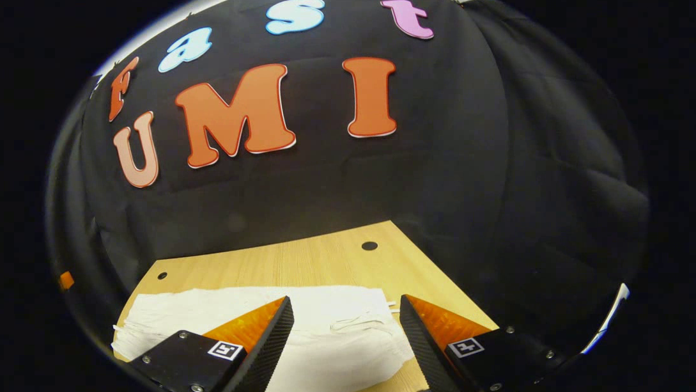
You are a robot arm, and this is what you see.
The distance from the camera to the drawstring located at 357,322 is 37cm.
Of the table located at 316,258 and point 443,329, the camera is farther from the table located at 316,258.
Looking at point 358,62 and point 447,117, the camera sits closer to point 358,62.
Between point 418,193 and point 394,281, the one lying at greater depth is point 418,193.
